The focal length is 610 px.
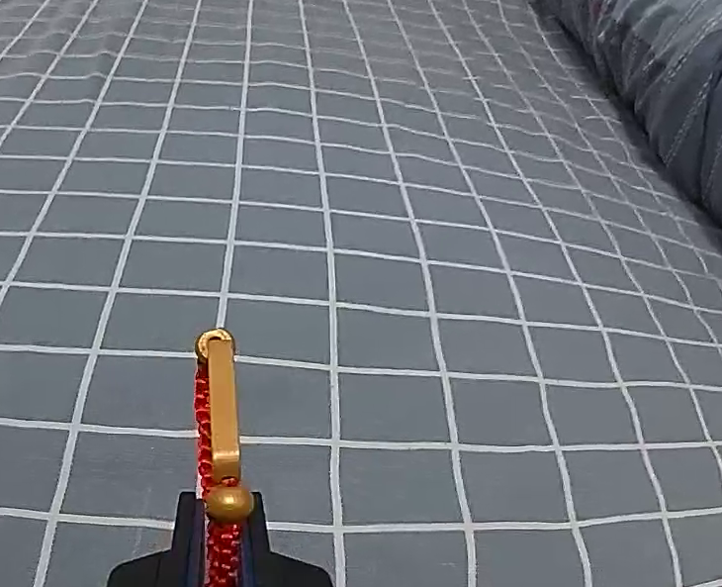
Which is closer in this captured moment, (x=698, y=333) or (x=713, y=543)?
(x=713, y=543)

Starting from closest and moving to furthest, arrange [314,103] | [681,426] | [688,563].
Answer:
[688,563] < [681,426] < [314,103]

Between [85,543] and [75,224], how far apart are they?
0.556 ft

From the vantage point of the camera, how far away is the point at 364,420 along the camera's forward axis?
239 millimetres

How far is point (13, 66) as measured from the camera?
0.387m

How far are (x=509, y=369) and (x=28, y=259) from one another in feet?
0.758

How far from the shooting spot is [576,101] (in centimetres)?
56.7

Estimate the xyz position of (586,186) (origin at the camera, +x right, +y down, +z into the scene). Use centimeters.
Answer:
(17.5, -8.3, 44.1)

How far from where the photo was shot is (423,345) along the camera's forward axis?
0.276 m

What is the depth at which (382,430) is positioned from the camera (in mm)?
236

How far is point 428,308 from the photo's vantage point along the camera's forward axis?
0.295 metres

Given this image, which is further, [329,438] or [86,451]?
[329,438]

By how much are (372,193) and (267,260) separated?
0.303 ft

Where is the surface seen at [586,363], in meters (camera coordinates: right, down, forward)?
(0.116, 0.032, 0.294)

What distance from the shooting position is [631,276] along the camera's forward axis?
36.8cm

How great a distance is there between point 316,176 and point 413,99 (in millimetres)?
154

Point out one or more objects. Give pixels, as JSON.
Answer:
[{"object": "red braided bracelet", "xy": [222, 561]}]

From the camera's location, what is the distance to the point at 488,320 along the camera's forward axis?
299 millimetres
